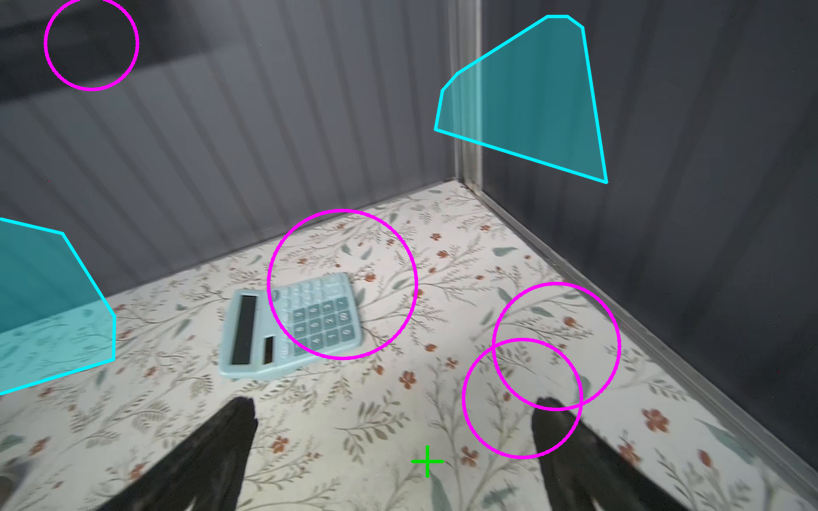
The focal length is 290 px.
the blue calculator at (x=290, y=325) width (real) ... 14.7 cm
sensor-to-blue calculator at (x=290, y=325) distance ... 33.3 cm
